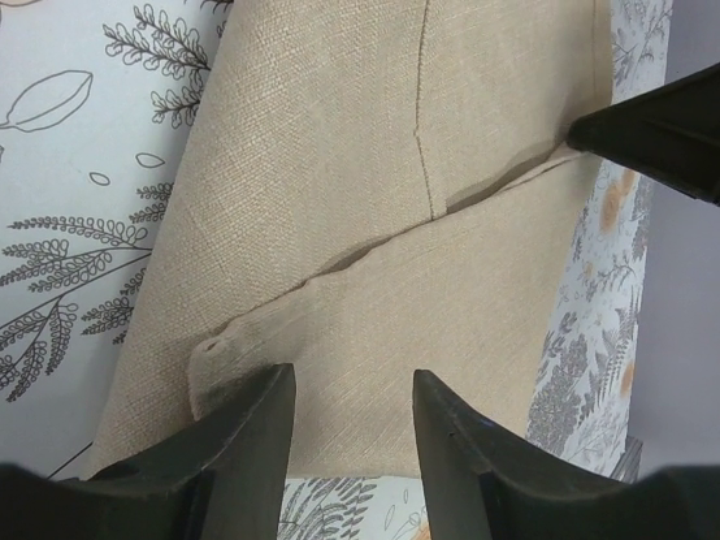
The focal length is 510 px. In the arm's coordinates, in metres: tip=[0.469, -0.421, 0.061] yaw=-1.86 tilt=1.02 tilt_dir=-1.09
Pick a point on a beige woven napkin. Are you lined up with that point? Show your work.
Beige woven napkin: at (356, 122)
Where the gripper would land if lowered straight down: (301, 362)
Offset right in the image ≈ 0.022 m
Offset up in the image ≈ 0.073 m
Image right, in the arm's axes = (cos(yaw), sin(yaw)) = (cos(-1.86), sin(-1.86)) = (-0.285, -0.958)
Image up, in the arm's axes = (-sin(yaw), cos(yaw)) = (0.958, -0.285)
Move = offset right * image right + offset up * image up = 0.022 * (-0.285, -0.958) + 0.073 * (0.958, -0.285) = (0.064, -0.042) m
Goal = tip + move = (0.469, -0.421) + (0.064, -0.042) = (0.533, -0.463) m
Distance to move = sqrt(0.064^2 + (-0.042)^2) = 0.077 m
Lined up (within 0.02 m)? 0.077 >= 0.02, so no
